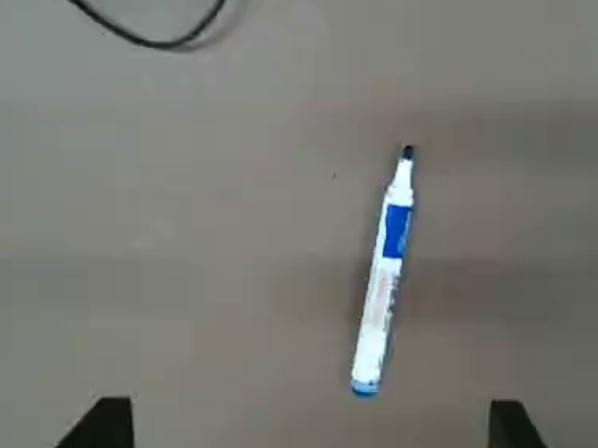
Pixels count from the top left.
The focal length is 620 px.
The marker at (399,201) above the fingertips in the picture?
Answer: yes
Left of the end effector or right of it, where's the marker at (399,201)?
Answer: right
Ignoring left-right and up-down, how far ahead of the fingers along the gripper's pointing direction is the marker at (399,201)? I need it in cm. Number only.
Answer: 16.6
